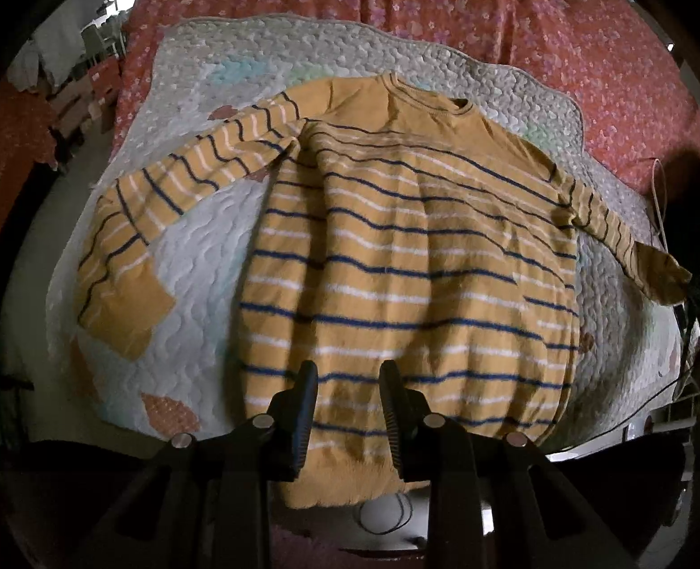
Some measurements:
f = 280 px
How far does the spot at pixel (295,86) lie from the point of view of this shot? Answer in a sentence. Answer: The image puts the spot at pixel (295,86) at a depth of 302 millimeters.
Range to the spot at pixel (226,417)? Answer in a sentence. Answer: The spot at pixel (226,417) is at a depth of 177 millimeters.
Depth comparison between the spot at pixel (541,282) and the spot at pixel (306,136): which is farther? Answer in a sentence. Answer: Between the spot at pixel (541,282) and the spot at pixel (306,136), the one lying at greater depth is the spot at pixel (306,136).
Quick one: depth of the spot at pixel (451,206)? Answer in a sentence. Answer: The estimated depth of the spot at pixel (451,206) from the camera is 225 millimeters.
